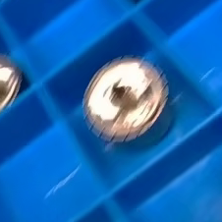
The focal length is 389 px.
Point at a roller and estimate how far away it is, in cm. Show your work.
Position in the image: (126, 98)
Opposite edges: (93, 129), (155, 68)
Size in pixels = sqrt((155 - 93)^2 + (129 - 68)^2) = 87 px
Real size: about 3.7 cm
Depth = focal length * real size / size in pixels = 389 * 3.7 / 87 = 16.5 cm
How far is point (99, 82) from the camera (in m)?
0.169
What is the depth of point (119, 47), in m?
0.182
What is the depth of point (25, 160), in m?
0.193
